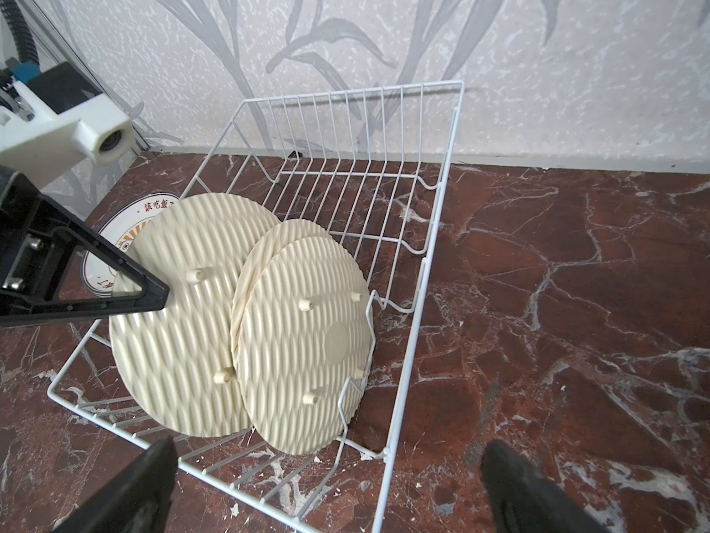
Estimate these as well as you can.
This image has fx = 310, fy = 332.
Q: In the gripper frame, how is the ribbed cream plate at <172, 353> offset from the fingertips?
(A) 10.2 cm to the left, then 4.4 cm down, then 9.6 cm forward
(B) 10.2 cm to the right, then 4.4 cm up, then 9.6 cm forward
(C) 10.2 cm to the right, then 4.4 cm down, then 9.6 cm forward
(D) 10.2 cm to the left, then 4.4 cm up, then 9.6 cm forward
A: A
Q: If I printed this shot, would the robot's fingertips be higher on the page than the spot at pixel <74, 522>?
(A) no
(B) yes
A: B
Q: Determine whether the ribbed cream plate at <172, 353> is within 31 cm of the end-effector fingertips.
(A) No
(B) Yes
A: B
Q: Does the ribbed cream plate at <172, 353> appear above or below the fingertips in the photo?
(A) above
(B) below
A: A
